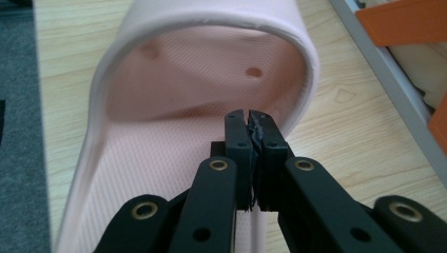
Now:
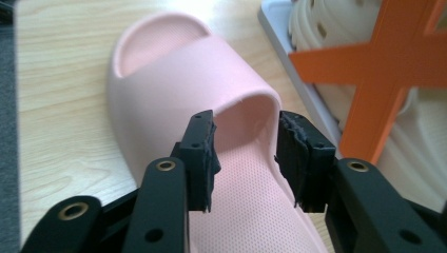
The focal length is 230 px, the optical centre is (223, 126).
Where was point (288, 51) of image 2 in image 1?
[353, 7]
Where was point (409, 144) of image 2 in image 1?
out of view
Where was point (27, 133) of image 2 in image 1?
[52, 103]
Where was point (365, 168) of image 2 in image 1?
on the gripper
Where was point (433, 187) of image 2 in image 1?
out of view
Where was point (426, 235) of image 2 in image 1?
on the gripper
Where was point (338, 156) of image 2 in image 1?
[427, 135]
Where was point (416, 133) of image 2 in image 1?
out of view
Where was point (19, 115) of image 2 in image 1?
[41, 81]
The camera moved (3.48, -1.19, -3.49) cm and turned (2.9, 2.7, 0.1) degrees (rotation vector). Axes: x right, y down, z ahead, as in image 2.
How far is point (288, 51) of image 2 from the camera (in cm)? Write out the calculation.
Same point in image 1: (353, 7)
Lens distortion: small
With the camera's turn undone = (353, 7) rotated by (-2.9, -2.7, -0.1) degrees = (336, 24)
Disparity in x = 336 - 288 = 48 px
Pixels from centre = 336 - 223 = 113 px
Depth = (focal length * move right - pixels from centre * move ahead) / disparity = (230 * 3.48 - 113 * (-3.49)) / 48 = (800.4 - (-394.37)) / 48 = 1194.77 / 48 = 24.9 cm
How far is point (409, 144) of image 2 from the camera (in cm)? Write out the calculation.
Same point in image 1: out of view, so can't triangulate
Estimated depth ~ 16.4 cm
